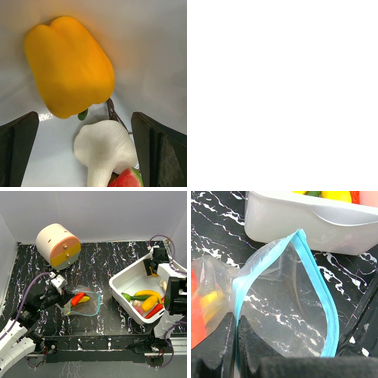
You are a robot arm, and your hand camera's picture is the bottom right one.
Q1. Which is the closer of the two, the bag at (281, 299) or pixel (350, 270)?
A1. bag at (281, 299)

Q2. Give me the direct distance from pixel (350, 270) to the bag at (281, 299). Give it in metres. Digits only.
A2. 0.171

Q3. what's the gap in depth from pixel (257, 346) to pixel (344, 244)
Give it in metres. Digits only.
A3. 0.347

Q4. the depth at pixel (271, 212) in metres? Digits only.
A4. 0.345

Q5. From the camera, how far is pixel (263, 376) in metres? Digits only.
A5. 0.033

